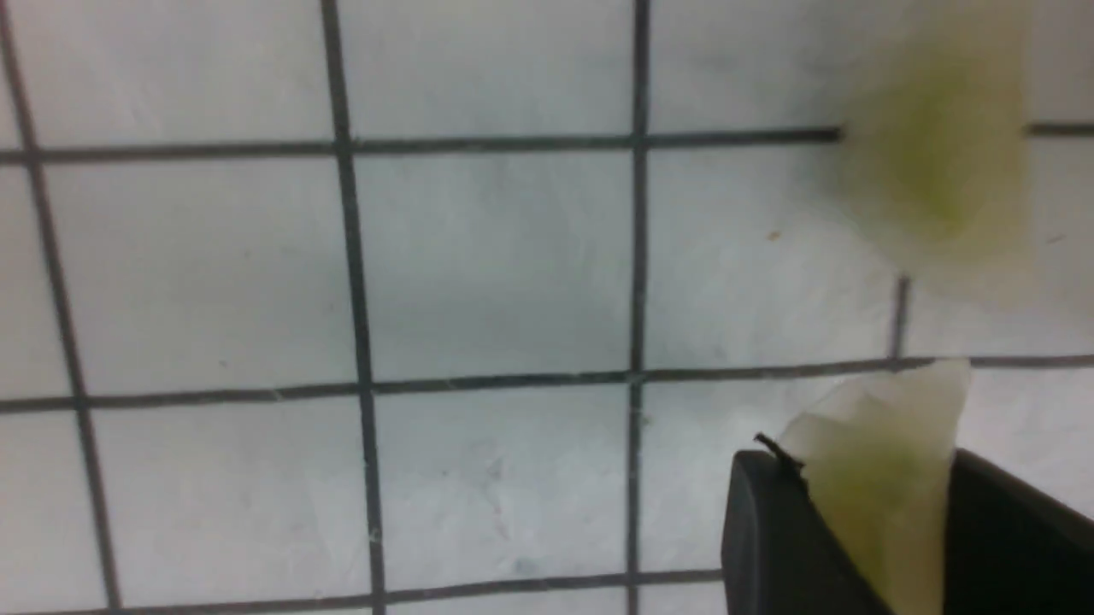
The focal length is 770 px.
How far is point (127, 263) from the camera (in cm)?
12.9
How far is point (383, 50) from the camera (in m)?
0.12
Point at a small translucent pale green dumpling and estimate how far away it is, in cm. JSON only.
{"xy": [936, 109], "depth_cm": 13.6}
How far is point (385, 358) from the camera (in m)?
0.14
